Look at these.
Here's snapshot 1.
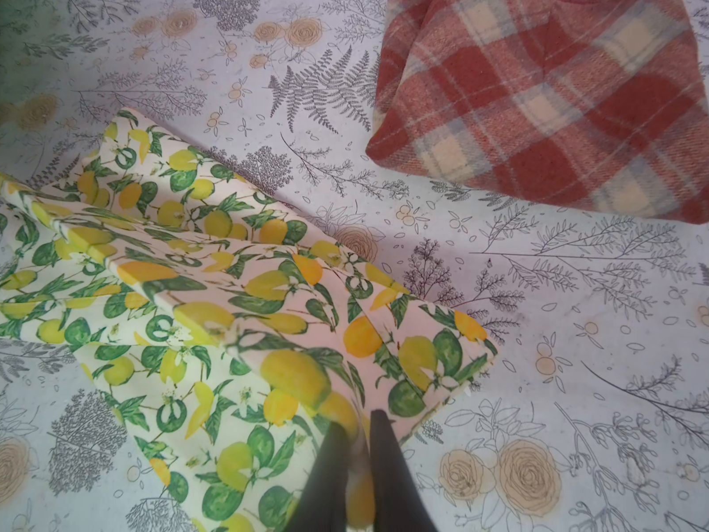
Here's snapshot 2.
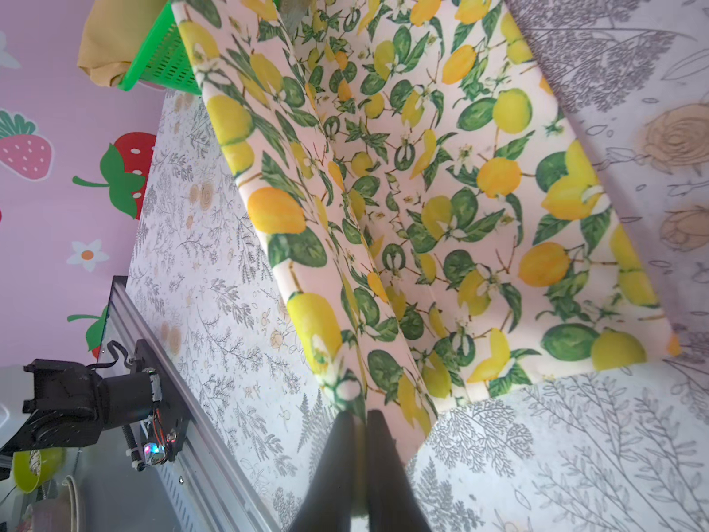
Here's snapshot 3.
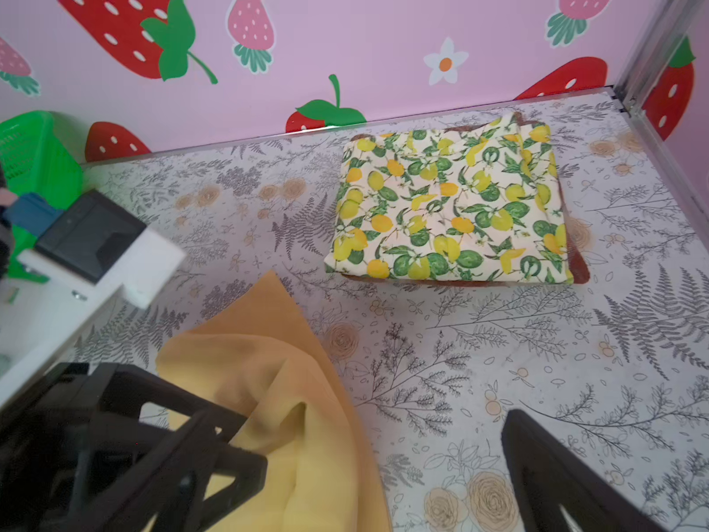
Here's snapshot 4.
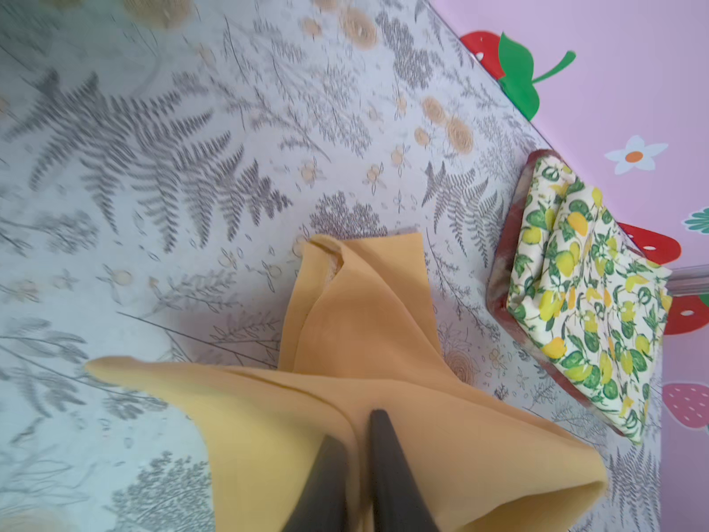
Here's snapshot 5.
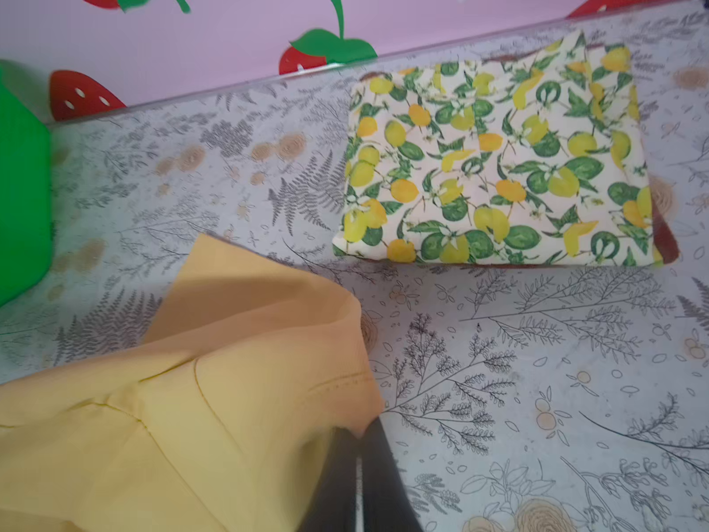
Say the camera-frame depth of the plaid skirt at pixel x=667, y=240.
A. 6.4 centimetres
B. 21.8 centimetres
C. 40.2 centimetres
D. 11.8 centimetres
B. 21.8 centimetres
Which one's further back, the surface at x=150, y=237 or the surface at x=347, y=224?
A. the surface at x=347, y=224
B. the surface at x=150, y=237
B. the surface at x=150, y=237
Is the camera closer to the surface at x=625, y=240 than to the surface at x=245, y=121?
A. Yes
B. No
A. Yes
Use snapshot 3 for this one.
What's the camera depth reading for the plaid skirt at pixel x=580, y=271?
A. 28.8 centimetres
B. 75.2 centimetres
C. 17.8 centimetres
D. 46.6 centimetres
A. 28.8 centimetres
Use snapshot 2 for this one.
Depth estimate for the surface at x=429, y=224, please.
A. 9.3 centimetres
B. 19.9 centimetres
B. 19.9 centimetres
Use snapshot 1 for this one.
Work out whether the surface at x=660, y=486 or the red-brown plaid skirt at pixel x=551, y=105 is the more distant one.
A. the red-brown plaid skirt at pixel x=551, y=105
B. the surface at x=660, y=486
A. the red-brown plaid skirt at pixel x=551, y=105
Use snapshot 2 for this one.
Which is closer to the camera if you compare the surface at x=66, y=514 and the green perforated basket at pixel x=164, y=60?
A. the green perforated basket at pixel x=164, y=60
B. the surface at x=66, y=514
A. the green perforated basket at pixel x=164, y=60
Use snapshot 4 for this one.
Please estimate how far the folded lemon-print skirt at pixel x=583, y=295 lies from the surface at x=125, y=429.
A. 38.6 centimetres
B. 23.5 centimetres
A. 38.6 centimetres
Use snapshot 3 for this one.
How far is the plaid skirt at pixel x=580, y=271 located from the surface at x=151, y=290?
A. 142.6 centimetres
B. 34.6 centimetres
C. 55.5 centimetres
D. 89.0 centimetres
B. 34.6 centimetres
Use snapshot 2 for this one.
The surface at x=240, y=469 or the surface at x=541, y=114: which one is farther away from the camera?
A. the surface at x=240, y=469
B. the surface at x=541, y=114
A. the surface at x=240, y=469
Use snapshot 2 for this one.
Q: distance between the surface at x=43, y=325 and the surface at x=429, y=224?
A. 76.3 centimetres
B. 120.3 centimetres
A. 76.3 centimetres
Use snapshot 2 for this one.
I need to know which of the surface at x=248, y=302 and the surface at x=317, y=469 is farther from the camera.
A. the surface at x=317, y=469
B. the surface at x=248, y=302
B. the surface at x=248, y=302
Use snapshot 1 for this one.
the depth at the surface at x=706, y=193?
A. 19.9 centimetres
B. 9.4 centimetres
A. 19.9 centimetres
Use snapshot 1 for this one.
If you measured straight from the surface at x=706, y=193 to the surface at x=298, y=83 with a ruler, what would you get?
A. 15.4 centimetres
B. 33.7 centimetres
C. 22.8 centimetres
B. 33.7 centimetres
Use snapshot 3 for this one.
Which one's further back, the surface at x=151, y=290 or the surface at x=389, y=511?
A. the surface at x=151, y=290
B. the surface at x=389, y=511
B. the surface at x=389, y=511
